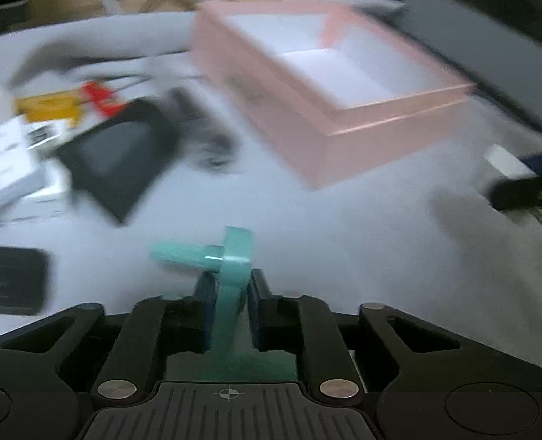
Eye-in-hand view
I'd like to know how much farther the point at (464,90) is than the point at (61,158) from where the camera is.
1: 0.120 m 2: 0.045 m 3: 0.073 m
Answer: 1: 0.120 m
What's the length of the vector from the point at (445,136) to the point at (61,158)?
1: 0.169 m 2: 0.638 m 3: 0.328 m
Answer: 3: 0.328 m
Depth estimate for the point at (22,223), please.
1: 0.380 m 2: 0.043 m 3: 0.184 m 4: 0.089 m
Answer: 3: 0.184 m
